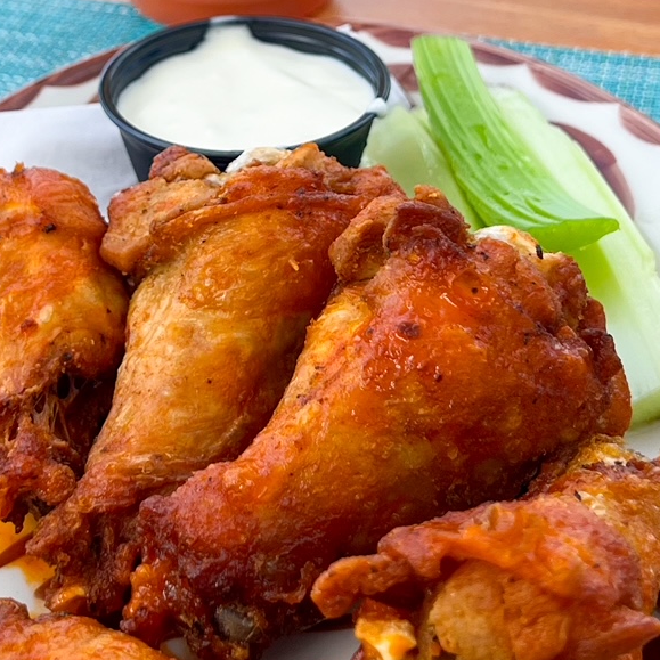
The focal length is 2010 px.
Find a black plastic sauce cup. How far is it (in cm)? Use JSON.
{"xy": [265, 34], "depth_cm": 52.3}
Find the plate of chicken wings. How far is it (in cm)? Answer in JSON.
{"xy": [269, 637], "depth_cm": 36.5}
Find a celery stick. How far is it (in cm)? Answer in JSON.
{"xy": [616, 271], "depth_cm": 44.2}
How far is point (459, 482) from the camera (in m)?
0.37
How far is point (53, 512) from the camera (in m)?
0.38
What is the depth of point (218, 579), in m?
0.36
